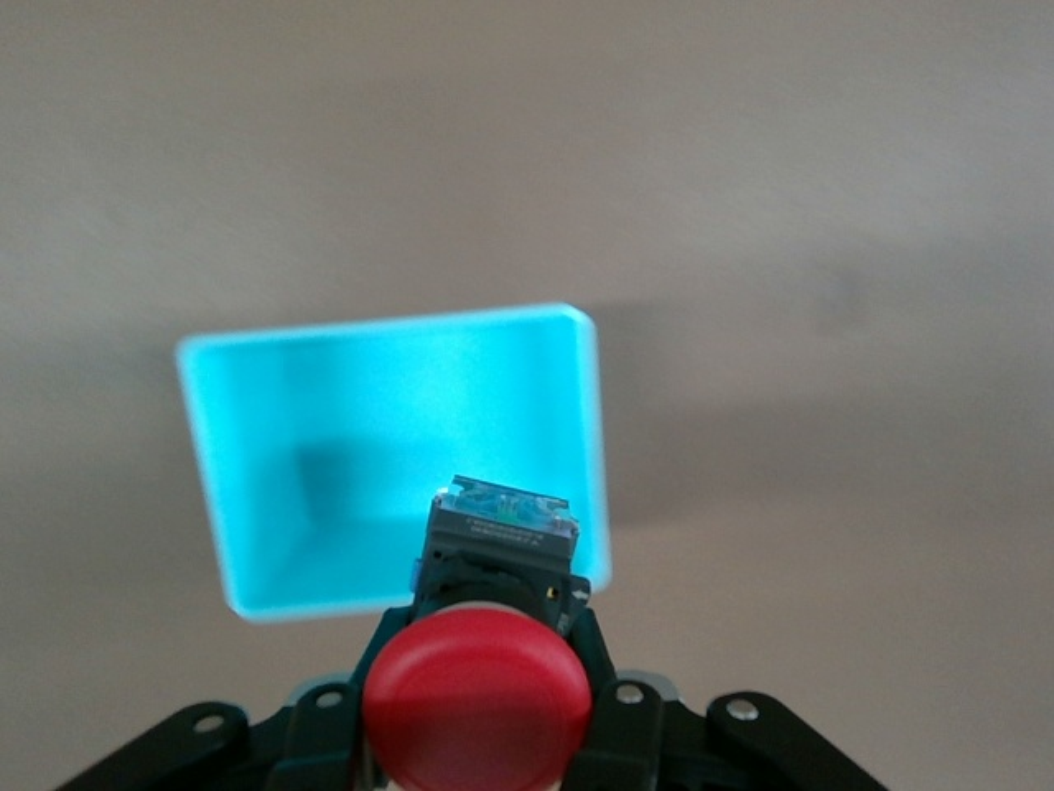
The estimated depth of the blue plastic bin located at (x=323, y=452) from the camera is 301 mm.
